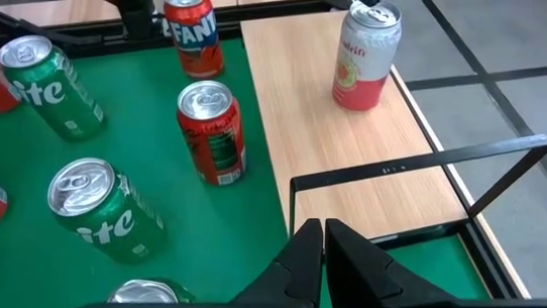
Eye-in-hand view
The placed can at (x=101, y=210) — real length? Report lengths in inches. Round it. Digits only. 5
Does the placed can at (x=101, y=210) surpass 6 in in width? no
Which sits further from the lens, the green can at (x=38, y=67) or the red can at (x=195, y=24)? red can
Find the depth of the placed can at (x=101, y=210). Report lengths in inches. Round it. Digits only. 11
